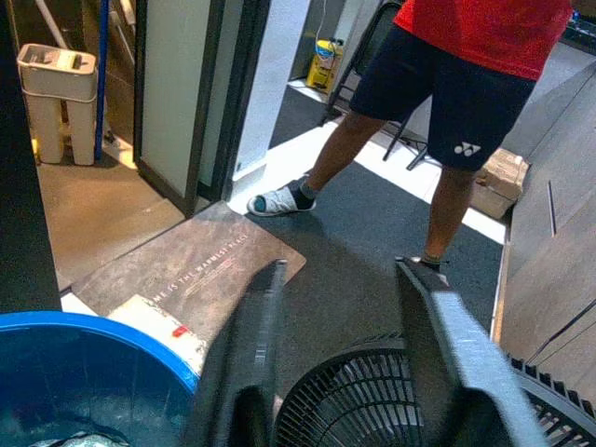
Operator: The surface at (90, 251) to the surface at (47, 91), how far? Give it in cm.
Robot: It comes to 50.2 cm.
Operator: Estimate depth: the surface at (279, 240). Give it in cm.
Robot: Around 122.1 cm.
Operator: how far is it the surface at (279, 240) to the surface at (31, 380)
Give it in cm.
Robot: It comes to 89.9 cm.
